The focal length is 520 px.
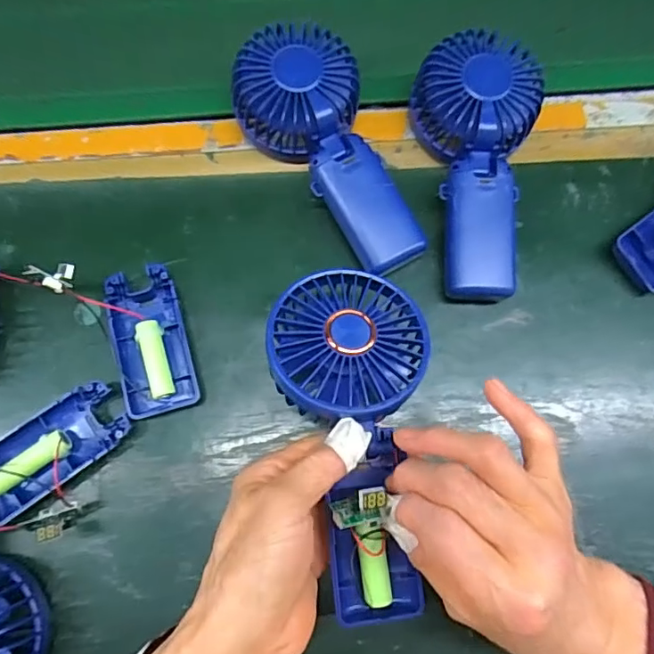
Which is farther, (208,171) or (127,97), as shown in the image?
(127,97)

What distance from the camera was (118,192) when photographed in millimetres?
364

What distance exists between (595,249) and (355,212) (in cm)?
17.4

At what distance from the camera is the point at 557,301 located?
0.353 m

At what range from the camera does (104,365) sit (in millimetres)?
339

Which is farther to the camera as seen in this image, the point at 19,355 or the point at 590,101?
the point at 590,101

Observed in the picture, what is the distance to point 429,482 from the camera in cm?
22.6

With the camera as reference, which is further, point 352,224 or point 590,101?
point 590,101

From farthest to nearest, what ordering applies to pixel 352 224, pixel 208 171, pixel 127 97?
pixel 127 97, pixel 208 171, pixel 352 224

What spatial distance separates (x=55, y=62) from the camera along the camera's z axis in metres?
0.760

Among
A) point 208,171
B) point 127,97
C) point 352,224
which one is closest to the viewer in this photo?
point 352,224

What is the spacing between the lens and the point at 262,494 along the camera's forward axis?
0.227m

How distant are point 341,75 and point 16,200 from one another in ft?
0.777

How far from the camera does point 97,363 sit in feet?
1.110

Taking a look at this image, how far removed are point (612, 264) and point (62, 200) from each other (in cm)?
38.2

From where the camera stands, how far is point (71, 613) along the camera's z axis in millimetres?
301

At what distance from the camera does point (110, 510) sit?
1.041 feet

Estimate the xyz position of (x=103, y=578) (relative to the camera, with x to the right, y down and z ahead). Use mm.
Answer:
(-131, 148, 306)

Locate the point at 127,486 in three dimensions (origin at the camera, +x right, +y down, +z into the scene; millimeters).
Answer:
(-121, 97, 317)

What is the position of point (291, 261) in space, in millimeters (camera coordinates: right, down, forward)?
(-24, -45, 356)

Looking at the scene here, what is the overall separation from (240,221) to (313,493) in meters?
0.203

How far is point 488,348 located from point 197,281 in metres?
0.199

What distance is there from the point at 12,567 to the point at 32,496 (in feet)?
0.124
